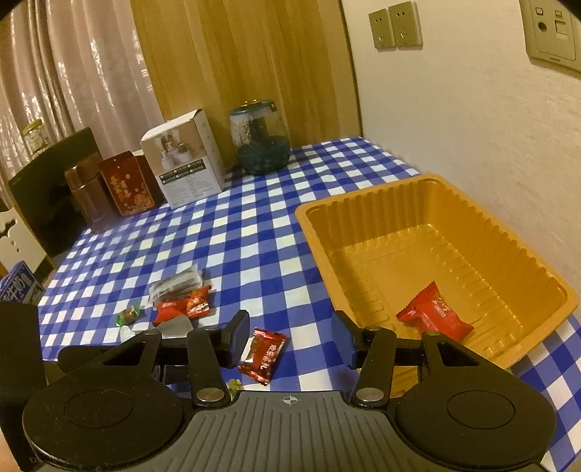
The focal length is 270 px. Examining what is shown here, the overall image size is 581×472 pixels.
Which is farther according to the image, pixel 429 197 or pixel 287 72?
pixel 287 72

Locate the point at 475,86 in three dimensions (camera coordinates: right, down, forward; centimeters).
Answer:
(24.9, -21.9, 24.8)

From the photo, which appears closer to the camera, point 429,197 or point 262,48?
point 429,197

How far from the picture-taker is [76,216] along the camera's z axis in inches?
30.57

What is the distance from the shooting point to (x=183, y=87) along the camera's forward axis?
540 millimetres

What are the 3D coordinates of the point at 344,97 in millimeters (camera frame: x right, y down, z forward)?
(148, -403, 628)

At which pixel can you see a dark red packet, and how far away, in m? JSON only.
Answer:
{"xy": [262, 354], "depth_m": 0.243}

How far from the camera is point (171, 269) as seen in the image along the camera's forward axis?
40.6 centimetres

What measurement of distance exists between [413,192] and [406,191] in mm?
11

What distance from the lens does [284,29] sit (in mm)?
496

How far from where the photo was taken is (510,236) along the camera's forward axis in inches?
8.35

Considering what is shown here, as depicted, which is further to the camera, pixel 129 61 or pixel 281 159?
pixel 129 61

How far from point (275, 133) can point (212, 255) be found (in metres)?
0.31

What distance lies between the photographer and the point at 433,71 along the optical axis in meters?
0.32

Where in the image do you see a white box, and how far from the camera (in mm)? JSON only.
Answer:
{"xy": [183, 160], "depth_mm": 524}

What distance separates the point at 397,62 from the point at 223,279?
0.50 m

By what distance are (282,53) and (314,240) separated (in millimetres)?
537

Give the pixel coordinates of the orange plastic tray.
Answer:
[316, 225]

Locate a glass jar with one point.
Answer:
(260,140)

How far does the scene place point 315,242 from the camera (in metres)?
0.27

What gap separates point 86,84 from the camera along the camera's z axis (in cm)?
100.9
